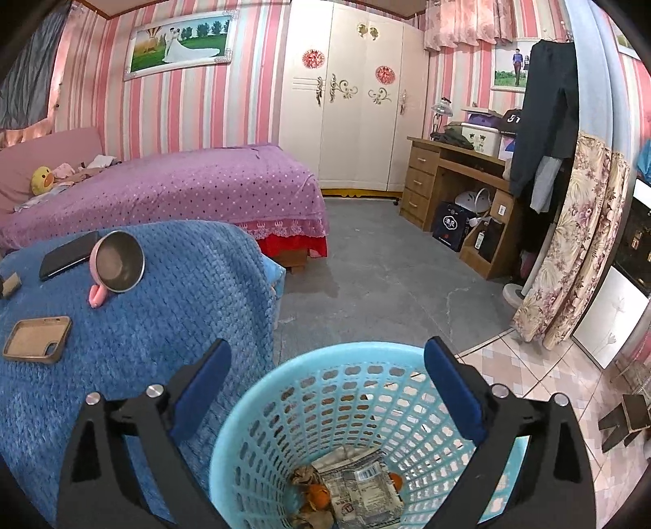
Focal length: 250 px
The wooden desk at (x=448, y=183): less than 10 ft from camera? Write 1 for yes and 0 for no.
Answer: 1
Depth to the white wardrobe at (x=346, y=102), please. I need it in feet. Digits only.
Answer: 6.6
Please estimate how far the blue-blanketed table at (x=171, y=326) lies from the spot at pixel (x=379, y=107). I need it in feet. Digits only.
Answer: 8.6
Work out how far the light blue plastic basket at (x=261, y=407) is from the camera's viewpoint. I need it in feet. Digits only.
Answer: 0.6
Tell me the distance from the camera to the blue-blanketed table at (x=171, y=326). I need it in feet. Digits only.
Answer: 0.7
Nearer to camera: the spot at pixel (x=193, y=340), or the spot at pixel (x=304, y=112)?
Answer: spot at pixel (x=193, y=340)
In terms of distance to the camera, which is greater: the spot at pixel (x=427, y=117) or the spot at pixel (x=462, y=267)?
Answer: spot at pixel (x=427, y=117)
Ranking the spot at pixel (x=379, y=107) and the spot at pixel (x=208, y=197) by distance from the camera, which comes out farther?
Answer: spot at pixel (x=379, y=107)
